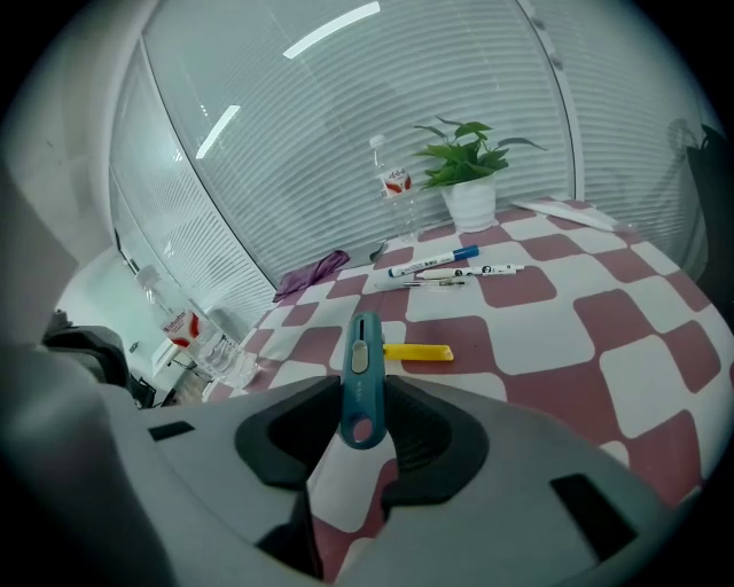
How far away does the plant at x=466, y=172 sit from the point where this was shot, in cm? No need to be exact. 23
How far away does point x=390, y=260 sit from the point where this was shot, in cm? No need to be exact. 35
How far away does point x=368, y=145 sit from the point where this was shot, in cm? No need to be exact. 34
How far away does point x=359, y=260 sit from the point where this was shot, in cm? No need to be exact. 41
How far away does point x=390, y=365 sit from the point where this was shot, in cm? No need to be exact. 17
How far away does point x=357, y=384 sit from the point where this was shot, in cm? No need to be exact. 10
